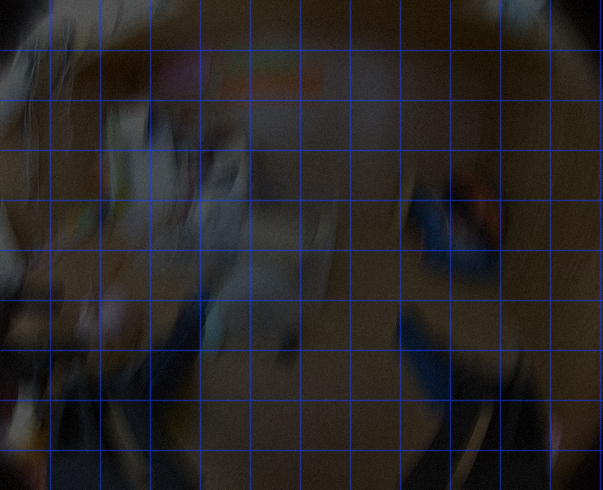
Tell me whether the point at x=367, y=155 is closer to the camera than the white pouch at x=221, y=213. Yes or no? No
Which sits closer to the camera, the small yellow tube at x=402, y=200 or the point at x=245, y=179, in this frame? The closer one is the point at x=245, y=179.
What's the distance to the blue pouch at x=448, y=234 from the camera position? Roughly 26.2 cm.
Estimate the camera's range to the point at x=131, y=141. Estimated at 29.6 cm.
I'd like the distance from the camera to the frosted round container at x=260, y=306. Looks like 16.4 cm.
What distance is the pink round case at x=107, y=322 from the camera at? It's roughly 14.7 cm from the lens.
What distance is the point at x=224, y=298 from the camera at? Approximately 15.9 cm.
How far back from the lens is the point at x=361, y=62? About 30.4 cm.
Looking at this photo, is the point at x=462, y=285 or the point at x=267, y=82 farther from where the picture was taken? Farther: the point at x=267, y=82
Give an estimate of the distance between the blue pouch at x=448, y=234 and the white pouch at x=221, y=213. Roughly 28.3 cm in a straight line.
